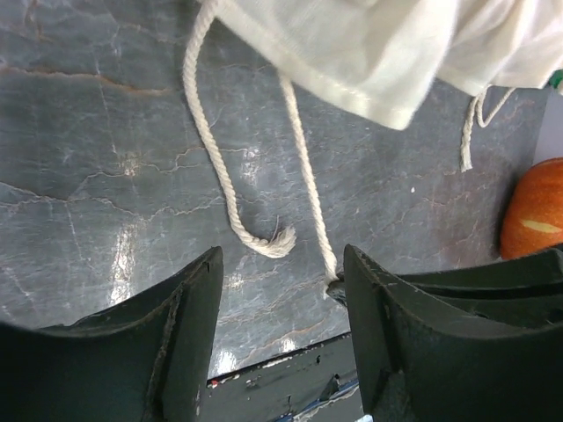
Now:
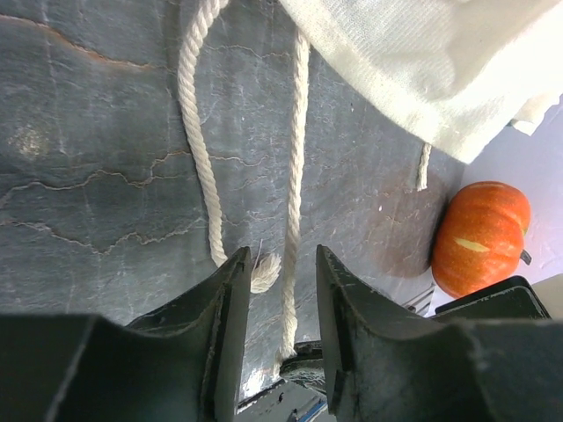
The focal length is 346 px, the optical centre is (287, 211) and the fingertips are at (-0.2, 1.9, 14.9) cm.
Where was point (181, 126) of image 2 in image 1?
[195, 128]
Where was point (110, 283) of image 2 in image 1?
[153, 242]
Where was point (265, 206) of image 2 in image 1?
[278, 187]
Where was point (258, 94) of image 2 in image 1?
[258, 98]
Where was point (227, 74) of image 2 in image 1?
[228, 86]
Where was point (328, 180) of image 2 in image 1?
[342, 164]
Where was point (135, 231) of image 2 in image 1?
[169, 205]
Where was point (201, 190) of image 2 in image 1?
[217, 175]
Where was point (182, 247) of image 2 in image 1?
[206, 218]
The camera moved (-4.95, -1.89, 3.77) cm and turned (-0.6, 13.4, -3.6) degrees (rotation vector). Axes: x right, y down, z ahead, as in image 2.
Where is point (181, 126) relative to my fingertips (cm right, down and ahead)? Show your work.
Same point in image 1: (195, 128)
Lens distortion: small
With the camera's turn undone = (195, 128) rotated by (0.6, -13.4, 3.6) degrees = (107, 107)
Parallax in x = 107 − 181 = -74 px
Pixels from centre = 107 − 287 = -180 px
Depth = (focal length × move right − pixels from centre × move ahead) ÷ parallax = (346 × (-4.95) − (-180) × 3.77) ÷ (-74) = (-1712.7 − (-678.6)) ÷ (-74) = -1034.1 ÷ (-74) = 14.0 cm
Right of the camera = (x − centre x) × depth ÷ focal length = (181 − 287) × 14.0 ÷ 346 = -4.3 cm
Down from the camera = (y − centre y) × depth ÷ focal length = (126 − 211) × 14.0 ÷ 346 = -3.4 cm
Offset = (right, down, depth) − fingertips = (-4.3, -3.4, 14.0) − (-0.2, 1.9, 14.9) = (-4.1, -5.3, -0.9) cm
Would the fingertips close on that exact spot? no
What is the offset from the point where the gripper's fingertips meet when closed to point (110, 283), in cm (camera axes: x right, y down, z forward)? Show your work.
Same point in image 1: (153, 242)
Lens distortion: small
With the camera's turn undone = (153, 242) rotated by (0.6, -13.4, 3.6) degrees = (47, 230)
Parallax in x = 47 − 110 = -63 px
Pixels from centre = 47 − 287 = -240 px
Depth = (focal length × move right − pixels from centre × move ahead) ÷ parallax = (346 × (-4.95) − (-240) × 3.77) ÷ (-63) = (-1712.7 − (-904.8)) ÷ (-63) = -807.9 ÷ (-63) = 12.8 cm
Right of the camera = (x − centre x) × depth ÷ focal length = (110 − 287) × 12.8 ÷ 346 = -6.5 cm
Down from the camera = (y − centre y) × depth ÷ focal length = (283 − 211) × 12.8 ÷ 346 = 2.7 cm
Offset = (right, down, depth) − fingertips = (-6.5, 2.7, 12.8) − (-0.2, 1.9, 14.9) = (-6.3, 0.8, -2.1) cm
Would the fingertips close on that exact spot? no
